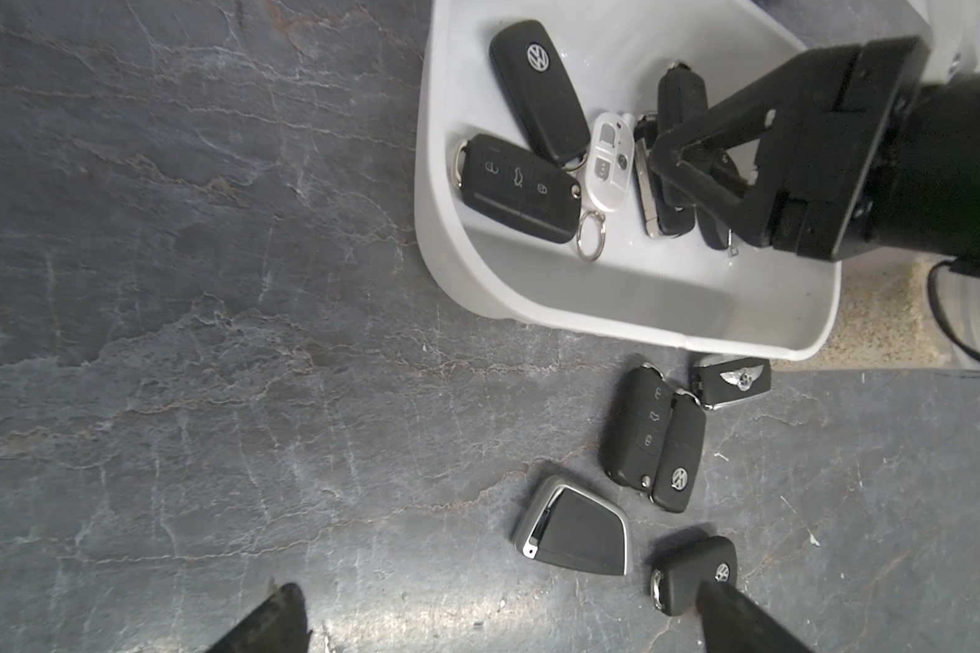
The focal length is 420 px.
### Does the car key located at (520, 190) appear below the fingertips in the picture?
No.

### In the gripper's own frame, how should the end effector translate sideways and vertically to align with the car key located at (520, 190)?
0.009 meters right / 0.069 meters up.

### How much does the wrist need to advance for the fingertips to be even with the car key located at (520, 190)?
Roughly 0.148 meters.

